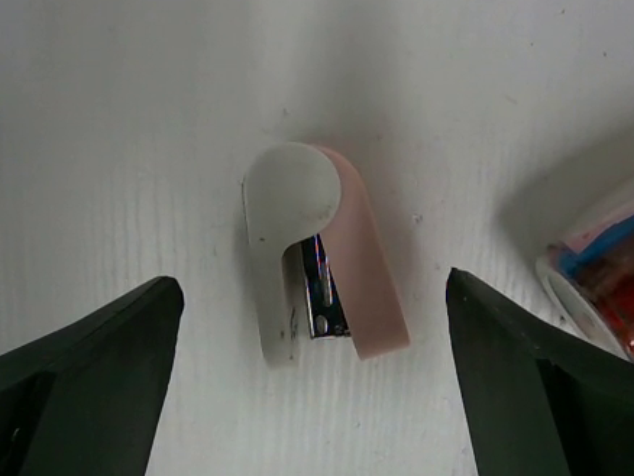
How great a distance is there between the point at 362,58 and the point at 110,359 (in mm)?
108

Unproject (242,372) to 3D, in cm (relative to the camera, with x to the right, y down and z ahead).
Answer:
(-2.4, 4.3, 18.4)

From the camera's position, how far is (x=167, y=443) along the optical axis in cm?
19.0

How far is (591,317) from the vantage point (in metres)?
0.139

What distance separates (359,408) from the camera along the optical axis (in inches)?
7.23

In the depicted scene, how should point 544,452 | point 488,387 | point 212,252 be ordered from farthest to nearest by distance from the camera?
1. point 212,252
2. point 488,387
3. point 544,452

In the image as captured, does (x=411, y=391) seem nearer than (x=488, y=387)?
No

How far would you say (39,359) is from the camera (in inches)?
3.64

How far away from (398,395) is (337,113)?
0.090 meters

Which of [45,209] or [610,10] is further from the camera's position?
[45,209]

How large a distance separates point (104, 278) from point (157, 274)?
17 mm

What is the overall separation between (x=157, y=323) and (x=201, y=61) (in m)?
0.080

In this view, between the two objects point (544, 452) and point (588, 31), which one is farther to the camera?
point (588, 31)

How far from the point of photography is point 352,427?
185 mm

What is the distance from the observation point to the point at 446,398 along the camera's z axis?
0.595 ft

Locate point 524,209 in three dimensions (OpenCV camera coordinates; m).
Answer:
(0.062, -0.009, 0.169)

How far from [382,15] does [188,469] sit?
0.511ft

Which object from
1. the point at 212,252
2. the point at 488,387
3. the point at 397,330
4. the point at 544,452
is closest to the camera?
the point at 544,452

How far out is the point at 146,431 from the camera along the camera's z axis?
12.5 cm

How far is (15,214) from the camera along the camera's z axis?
0.589 ft

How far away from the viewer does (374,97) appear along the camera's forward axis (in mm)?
166

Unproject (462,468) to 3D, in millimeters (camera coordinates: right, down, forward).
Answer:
(47, 74, 185)

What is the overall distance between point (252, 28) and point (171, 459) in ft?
0.457
